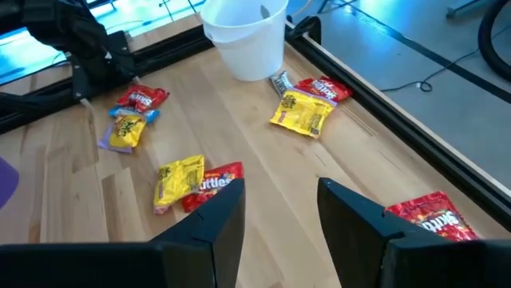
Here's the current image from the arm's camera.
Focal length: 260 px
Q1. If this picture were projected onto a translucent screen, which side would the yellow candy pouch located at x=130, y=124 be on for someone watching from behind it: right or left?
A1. right

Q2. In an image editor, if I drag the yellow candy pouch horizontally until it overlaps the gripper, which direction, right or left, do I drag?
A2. right

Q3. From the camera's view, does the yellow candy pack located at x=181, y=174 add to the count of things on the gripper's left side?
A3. yes

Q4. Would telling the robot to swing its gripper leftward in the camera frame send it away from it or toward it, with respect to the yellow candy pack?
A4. toward it

